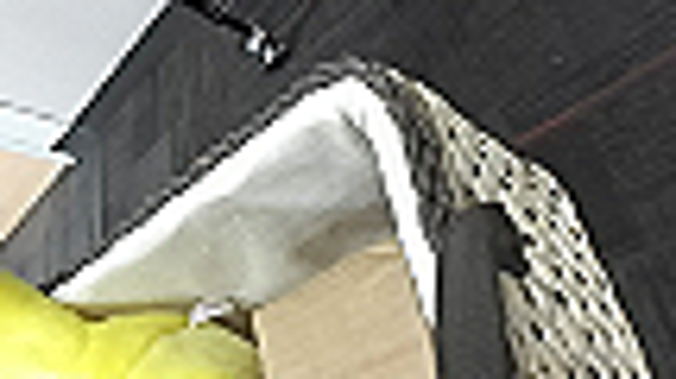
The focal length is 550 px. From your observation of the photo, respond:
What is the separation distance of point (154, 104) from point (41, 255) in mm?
968

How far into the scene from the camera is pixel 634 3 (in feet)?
2.583

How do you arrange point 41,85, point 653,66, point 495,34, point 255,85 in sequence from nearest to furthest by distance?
1. point 653,66
2. point 495,34
3. point 255,85
4. point 41,85

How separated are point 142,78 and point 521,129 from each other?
1.505 meters

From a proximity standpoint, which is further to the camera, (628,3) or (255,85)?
(255,85)

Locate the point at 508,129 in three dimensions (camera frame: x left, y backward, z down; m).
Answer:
(-0.279, -0.890, -0.097)

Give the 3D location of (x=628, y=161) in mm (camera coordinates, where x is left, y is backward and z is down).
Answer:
(-402, -739, -39)

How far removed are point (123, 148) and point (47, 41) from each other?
394mm

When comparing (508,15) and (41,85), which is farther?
(41,85)

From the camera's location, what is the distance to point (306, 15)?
1.367m

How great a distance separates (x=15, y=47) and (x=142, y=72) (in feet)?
1.203

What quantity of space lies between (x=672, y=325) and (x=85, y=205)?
6.571ft

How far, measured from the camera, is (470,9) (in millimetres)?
1006

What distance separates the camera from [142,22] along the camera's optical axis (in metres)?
1.807

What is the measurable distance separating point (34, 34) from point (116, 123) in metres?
0.394

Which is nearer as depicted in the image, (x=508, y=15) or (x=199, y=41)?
(x=508, y=15)

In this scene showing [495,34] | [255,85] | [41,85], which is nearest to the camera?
[495,34]

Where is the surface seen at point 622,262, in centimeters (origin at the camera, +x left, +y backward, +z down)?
(-38.4, -71.3, 9.8)

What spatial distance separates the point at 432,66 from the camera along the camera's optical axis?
1041mm

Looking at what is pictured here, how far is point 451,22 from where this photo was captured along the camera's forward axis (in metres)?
1.032

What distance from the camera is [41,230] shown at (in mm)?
2419

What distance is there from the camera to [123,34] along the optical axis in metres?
1.833

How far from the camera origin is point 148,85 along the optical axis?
1.936 metres
